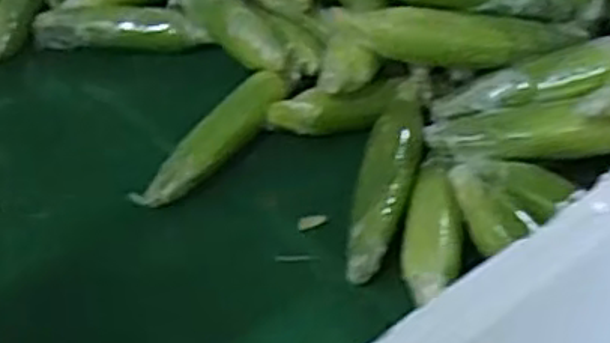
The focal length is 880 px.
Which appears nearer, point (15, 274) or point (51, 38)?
point (15, 274)

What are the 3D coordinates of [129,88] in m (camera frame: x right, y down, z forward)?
(-0.216, -0.103, 1.092)

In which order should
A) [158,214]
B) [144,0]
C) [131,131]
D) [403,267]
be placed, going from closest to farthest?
[403,267]
[158,214]
[131,131]
[144,0]

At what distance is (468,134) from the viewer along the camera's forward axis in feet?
2.911

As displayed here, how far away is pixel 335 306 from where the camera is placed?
0.821 metres

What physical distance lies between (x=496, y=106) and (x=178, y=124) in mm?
375

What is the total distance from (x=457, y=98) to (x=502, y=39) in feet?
0.240

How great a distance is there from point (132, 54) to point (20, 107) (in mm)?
157

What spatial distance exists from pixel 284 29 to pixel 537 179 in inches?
14.13

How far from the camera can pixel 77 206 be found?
0.949 metres

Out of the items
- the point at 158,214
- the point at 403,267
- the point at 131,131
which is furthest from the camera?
the point at 131,131

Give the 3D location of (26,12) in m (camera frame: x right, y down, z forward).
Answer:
(-0.359, -0.204, 1.141)

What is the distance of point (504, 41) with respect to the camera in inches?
35.21

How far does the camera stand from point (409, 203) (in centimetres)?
84.9

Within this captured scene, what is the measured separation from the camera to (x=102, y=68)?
111.5 centimetres

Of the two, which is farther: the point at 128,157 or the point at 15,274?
the point at 128,157

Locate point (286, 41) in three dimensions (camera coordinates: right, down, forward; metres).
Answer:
(-0.022, -0.148, 1.018)

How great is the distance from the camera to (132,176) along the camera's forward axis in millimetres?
984

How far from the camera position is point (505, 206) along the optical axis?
2.636 ft

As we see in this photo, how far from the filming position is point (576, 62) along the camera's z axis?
88.4cm

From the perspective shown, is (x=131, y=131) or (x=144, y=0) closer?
(x=131, y=131)

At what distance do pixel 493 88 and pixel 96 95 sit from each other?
48.0cm

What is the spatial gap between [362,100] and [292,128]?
0.270 ft
